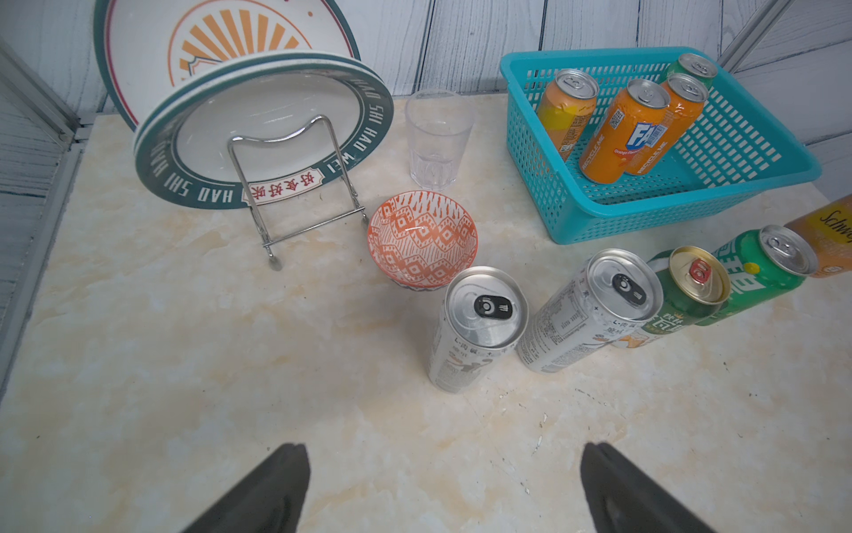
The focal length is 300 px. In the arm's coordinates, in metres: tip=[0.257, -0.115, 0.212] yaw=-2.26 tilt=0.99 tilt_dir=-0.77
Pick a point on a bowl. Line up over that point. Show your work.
Bowl: pixel (421, 234)
Spot straight below the gripper: (409, 457)
Offset right in the picture: about 0.005 m
Offset up in the picture: about 0.219 m
Picture right, in the arm's axes = (cos(yaw), sin(yaw)) = (cos(-2.26), sin(-2.26)) = (-0.636, -0.772)
Picture up, in the arm's axes = (-sin(yaw), cos(yaw)) = (0.772, -0.636)
Move = offset right * picture right + offset up * picture up = 0.005 * (-0.636, -0.772) + 0.219 * (0.772, -0.636) = (0.166, -0.143) m
Goal = tip + move = (0.257, -0.115) + (0.166, -0.143) = (0.423, -0.258) m
Distance to move = sqrt(0.166^2 + (-0.143)^2) = 0.219 m
Lined up to begin with (within 0.02 m)? 0.219 >= 0.02, so no
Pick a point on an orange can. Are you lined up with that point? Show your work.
Orange can: pixel (640, 102)
Spot straight below the gripper: (409, 457)
Offset right in the picture: about 0.249 m
Offset up in the picture: about 0.340 m
Picture right, in the arm's axes = (cos(yaw), sin(yaw)) = (cos(-2.26), sin(-2.26)) = (-0.636, -0.772)
Picture up, in the arm's axes = (-sin(yaw), cos(yaw)) = (0.772, -0.636)
Move = offset right * picture right + offset up * picture up = 0.249 * (-0.636, -0.772) + 0.340 * (0.772, -0.636) = (0.104, -0.408) m
Goal = tip + move = (0.257, -0.115) + (0.104, -0.408) = (0.361, -0.523) m
Distance to move = sqrt(0.104^2 + (-0.408)^2) = 0.421 m
Lined up (within 0.02 m)? 0.421 >= 0.02, so no
